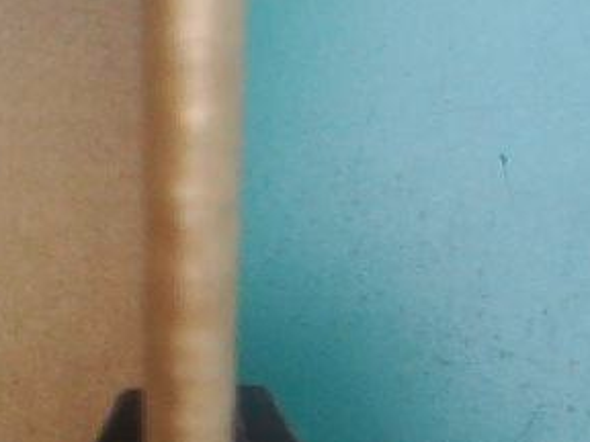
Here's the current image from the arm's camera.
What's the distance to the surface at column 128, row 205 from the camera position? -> 160 mm.
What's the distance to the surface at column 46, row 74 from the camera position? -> 156 mm.
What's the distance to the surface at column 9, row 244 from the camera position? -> 158 mm.
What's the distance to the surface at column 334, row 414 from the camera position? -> 360 mm.
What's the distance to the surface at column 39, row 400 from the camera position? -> 161 mm.
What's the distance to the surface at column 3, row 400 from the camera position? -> 160 mm.
